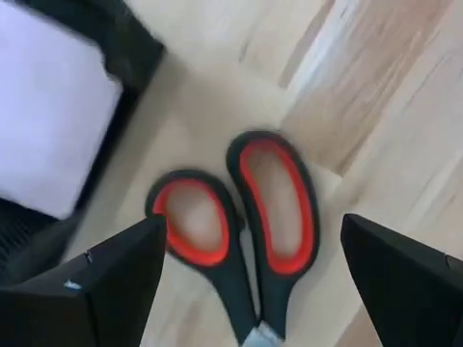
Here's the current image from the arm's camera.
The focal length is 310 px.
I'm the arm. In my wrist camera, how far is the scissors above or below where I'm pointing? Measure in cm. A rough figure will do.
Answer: About 3 centimetres down.
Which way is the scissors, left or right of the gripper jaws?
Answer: It's left for the scissors.
